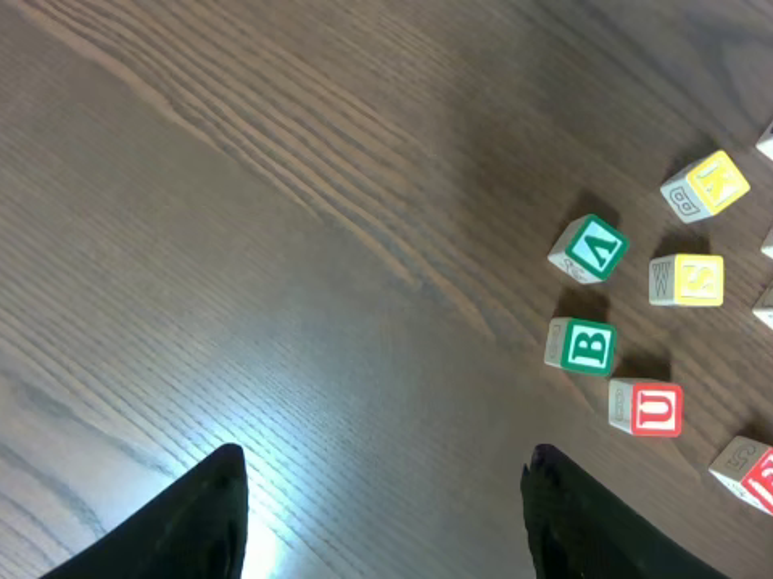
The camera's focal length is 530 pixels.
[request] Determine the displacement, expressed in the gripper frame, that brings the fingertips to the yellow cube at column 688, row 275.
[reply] right by 18.3 cm / down by 5.6 cm / forward by 21.2 cm
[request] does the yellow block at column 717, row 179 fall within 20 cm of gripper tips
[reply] no
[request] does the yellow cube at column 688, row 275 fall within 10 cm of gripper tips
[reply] no
